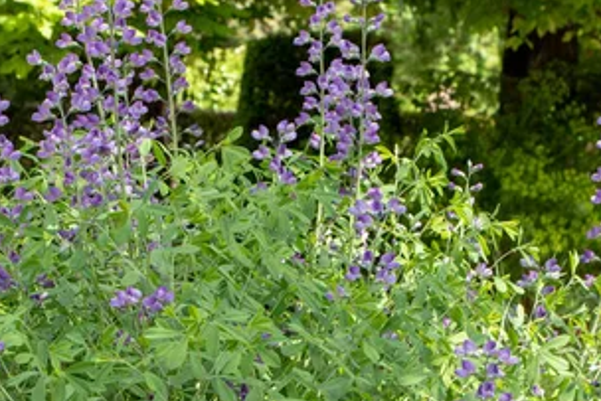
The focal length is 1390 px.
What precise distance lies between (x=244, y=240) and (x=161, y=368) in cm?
52

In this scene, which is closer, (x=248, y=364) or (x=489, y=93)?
(x=248, y=364)

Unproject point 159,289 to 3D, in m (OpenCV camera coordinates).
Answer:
(-0.30, 0.19, 2.91)

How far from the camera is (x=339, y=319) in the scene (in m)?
3.12

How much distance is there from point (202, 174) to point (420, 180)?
60 cm

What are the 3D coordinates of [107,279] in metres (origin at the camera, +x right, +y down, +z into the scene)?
(-0.45, 0.18, 3.21)

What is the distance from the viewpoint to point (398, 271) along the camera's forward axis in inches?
139

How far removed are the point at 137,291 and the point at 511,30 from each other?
8.92m

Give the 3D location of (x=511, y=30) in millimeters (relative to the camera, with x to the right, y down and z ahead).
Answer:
(1707, -1382, 11459)

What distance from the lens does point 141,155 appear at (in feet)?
10.8

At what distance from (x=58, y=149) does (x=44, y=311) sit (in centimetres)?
40

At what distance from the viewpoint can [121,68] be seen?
138 inches

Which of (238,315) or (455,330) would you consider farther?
(455,330)

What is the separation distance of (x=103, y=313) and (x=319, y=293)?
1.59 feet

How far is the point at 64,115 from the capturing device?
336 cm

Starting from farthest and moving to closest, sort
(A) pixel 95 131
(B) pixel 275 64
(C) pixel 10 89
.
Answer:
1. (B) pixel 275 64
2. (C) pixel 10 89
3. (A) pixel 95 131

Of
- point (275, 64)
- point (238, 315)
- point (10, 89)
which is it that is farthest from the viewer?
point (275, 64)

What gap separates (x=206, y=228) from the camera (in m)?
3.17

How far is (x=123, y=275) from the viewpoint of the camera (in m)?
3.09

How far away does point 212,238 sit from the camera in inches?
127

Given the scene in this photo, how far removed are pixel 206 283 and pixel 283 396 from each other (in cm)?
29

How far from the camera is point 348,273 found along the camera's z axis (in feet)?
11.0
